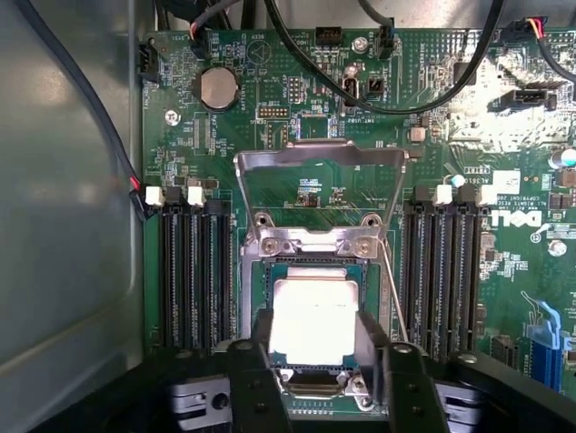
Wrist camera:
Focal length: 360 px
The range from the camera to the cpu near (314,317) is 0.177 m.
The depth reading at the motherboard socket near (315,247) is 0.177 m.
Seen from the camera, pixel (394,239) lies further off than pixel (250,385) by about 0.093 m.
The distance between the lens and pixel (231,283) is 0.185 m.
